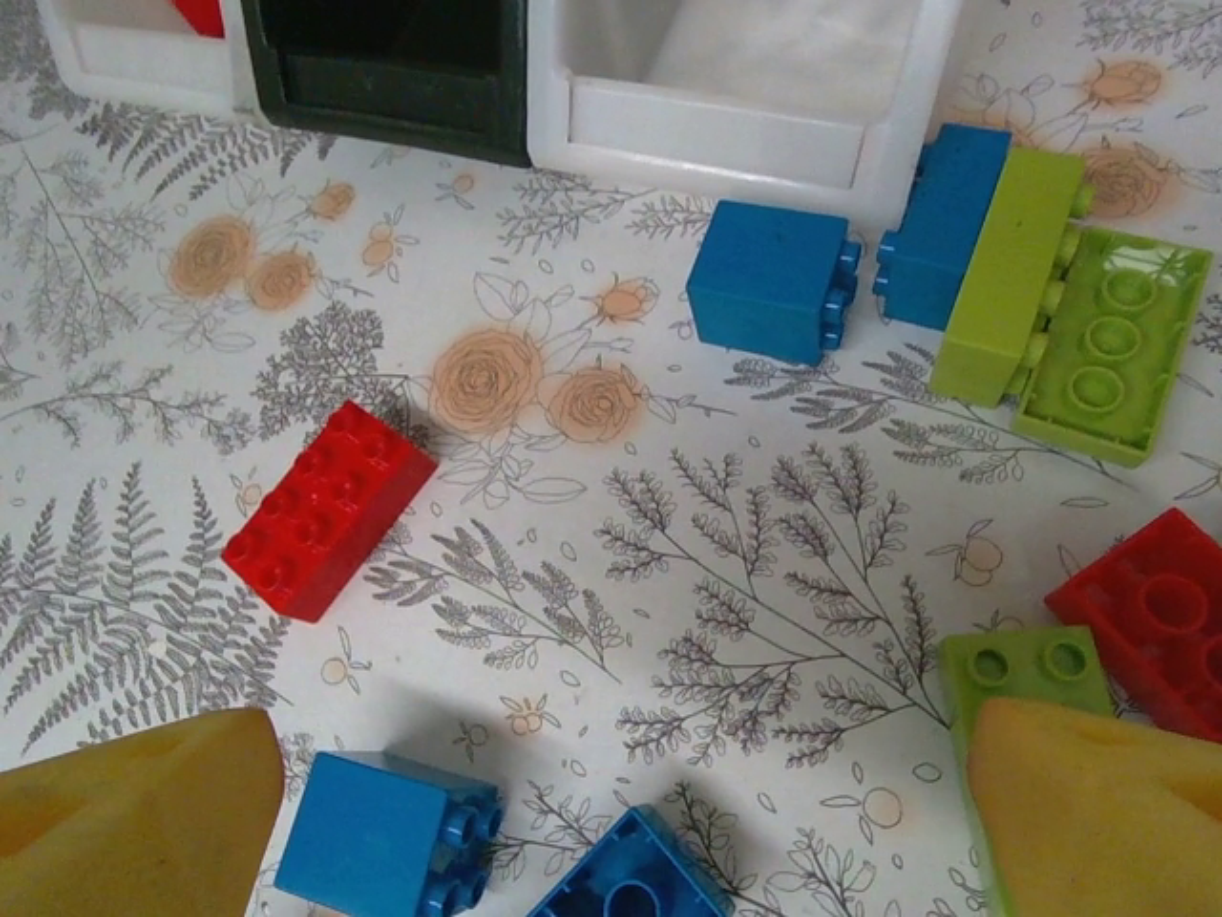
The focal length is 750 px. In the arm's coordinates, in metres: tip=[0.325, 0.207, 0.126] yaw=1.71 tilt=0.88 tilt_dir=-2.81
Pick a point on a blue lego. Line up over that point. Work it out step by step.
Blue lego: at (392, 831)
Spot straight below the gripper: (724, 767)
Gap right in the image ≈ -0.075 m
Gap up in the image ≈ -0.013 m
Image right, in the arm's axes = (cos(yaw), sin(yaw)) = (cos(1.71), sin(1.71)) = (-0.139, 0.990)
Image up, in the arm's axes = (-sin(yaw), cos(yaw)) = (-0.990, -0.139)
Move = gap right × image right + gap up × image up = -0.075 × (-0.139, 0.990) + (-0.013) × (-0.990, -0.139) = (0.023, -0.072) m
Goal = tip + move = (0.325, 0.207) + (0.023, -0.072) = (0.348, 0.135) m
Length of the move = √(0.023² + (-0.072)²) = 0.076 m
Lined up to begin with (within 0.02 m)? 0.076 ≥ 0.02, so no
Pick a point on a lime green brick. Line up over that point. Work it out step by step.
Lime green brick: at (1024, 247)
Spot straight below the gripper: (724, 767)
Gap right in the image ≈ 0.092 m
Gap up in the image ≈ 0.120 m
Image right, in the arm's axes = (cos(yaw), sin(yaw)) = (cos(1.71), sin(1.71)) = (-0.139, 0.990)
Image up, in the arm's axes = (-sin(yaw), cos(yaw)) = (-0.990, -0.139)
Move = gap right × image right + gap up × image up = 0.092 × (-0.139, 0.990) + 0.120 × (-0.990, -0.139) = (-0.132, 0.074) m
Goal = tip + move = (0.325, 0.207) + (-0.132, 0.074) = (0.193, 0.281) m
Length of the move = √((-0.132)² + 0.074²) = 0.151 m
Lined up to begin with (within 0.02 m)? 0.151 ≥ 0.02, so no
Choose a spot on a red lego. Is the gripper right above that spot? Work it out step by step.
Red lego: at (358, 476)
Spot straight below the gripper: (724, 767)
Gap right in the image ≈ -0.102 m
Gap up in the image ≈ 0.085 m
Image right, in the arm's axes = (cos(yaw), sin(yaw)) = (cos(1.71), sin(1.71)) = (-0.139, 0.990)
Image up, in the arm's axes = (-sin(yaw), cos(yaw)) = (-0.990, -0.139)
Move = gap right × image right + gap up × image up = -0.102 × (-0.139, 0.990) + 0.085 × (-0.990, -0.139) = (-0.070, -0.113) m
Goal = tip + move = (0.325, 0.207) + (-0.070, -0.113) = (0.255, 0.094) m
Length of the move = √((-0.070)² + (-0.113)²) = 0.133 m
Lined up (within 0.02 m)? 0.133 ≥ 0.02, so no
